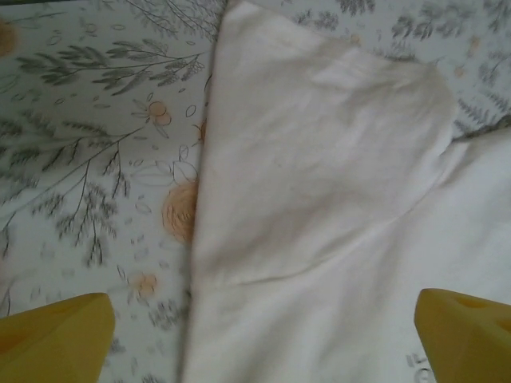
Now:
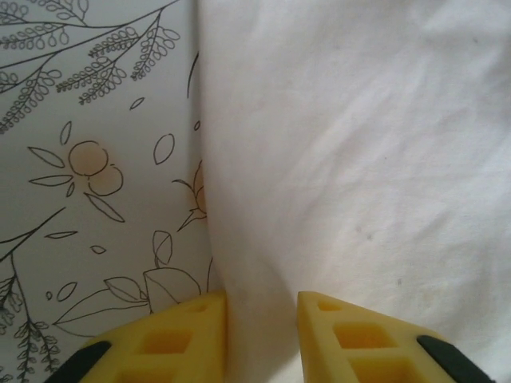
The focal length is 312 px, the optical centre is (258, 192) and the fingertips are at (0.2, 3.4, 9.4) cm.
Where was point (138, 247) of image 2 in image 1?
[172, 150]
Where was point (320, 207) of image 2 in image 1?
[257, 148]
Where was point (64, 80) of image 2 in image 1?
[153, 75]
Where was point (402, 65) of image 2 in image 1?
[301, 93]
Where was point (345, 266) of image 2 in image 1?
[266, 176]
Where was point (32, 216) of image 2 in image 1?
[129, 128]
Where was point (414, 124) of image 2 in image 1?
[306, 119]
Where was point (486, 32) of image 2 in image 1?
[343, 86]
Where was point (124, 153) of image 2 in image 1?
[173, 109]
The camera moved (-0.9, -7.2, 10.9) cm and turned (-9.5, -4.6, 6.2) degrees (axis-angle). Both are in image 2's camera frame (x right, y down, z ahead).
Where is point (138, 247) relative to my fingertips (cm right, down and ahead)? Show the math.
In image 1: (172, 150)
Lens distortion: small
With the camera's turn undone = (172, 150) rotated by (9.5, 4.6, -6.2) degrees = (189, 106)
Disparity in y = 106 - 247 = -141 px
Pixels from centre = 106 - 192 = -86 px
Depth = (focal length * move down - pixels from centre * move ahead) / disparity = (312 * (-7.2) - (-86) * 10.9) / (-141) = (-2246.4 - (-937.4)) / (-141) = -1309 / (-141) = 9.3 cm
Right of the camera = (x - centre x) * depth / focal length = (138 - 258) * 9.3 / 312 = -3.6 cm
Down from the camera = (y - centre y) * depth / focal length = (247 - 192) * 9.3 / 312 = 1.6 cm
From the fingertips = (right, down, depth) - fingertips = (-3.6, 1.6, 9.3) - (0.2, 3.4, 9.4) = (-3.8, -1.8, -0.1) cm
Would closing now pinch that exact spot? maybe
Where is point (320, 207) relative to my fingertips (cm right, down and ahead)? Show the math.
In image 1: (257, 148)
Lens distortion: small
With the camera's turn undone = (257, 148) rotated by (9.5, 4.6, -6.2) degrees = (275, 92)
Disparity in y = 92 - 207 = -115 px
Pixels from centre = 92 - 192 = -100 px
Depth = (focal length * move down - pixels from centre * move ahead) / disparity = (312 * (-7.2) - (-100) * 10.9) / (-115) = (-2246.4 - (-1090)) / (-115) = -1156.4 / (-115) = 10.1 cm
Right of the camera = (x - centre x) * depth / focal length = (320 - 258) * 10.1 / 312 = 2.0 cm
Down from the camera = (y - centre y) * depth / focal length = (207 - 192) * 10.1 / 312 = 0.5 cm
From the fingertips = (right, down, depth) - fingertips = (2.0, 0.5, 10.1) - (0.2, 3.4, 9.4) = (1.8, -2.9, 0.7) cm
Would closing now pinch that exact spot? no
